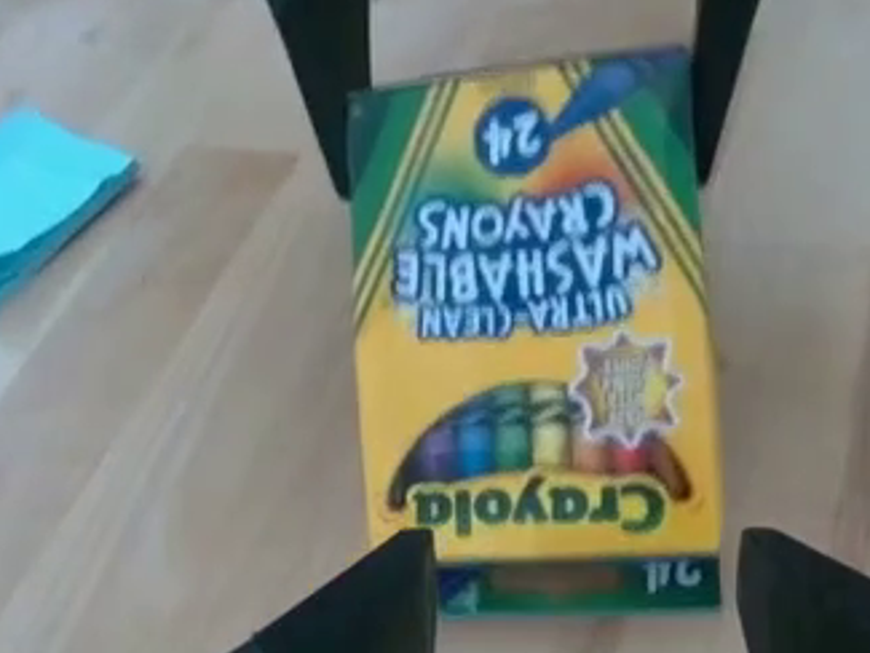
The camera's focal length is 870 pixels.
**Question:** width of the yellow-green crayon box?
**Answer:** 0.069 metres.

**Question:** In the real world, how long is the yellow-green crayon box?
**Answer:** 0.107 metres.

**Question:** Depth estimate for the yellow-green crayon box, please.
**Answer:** 0.167 metres.

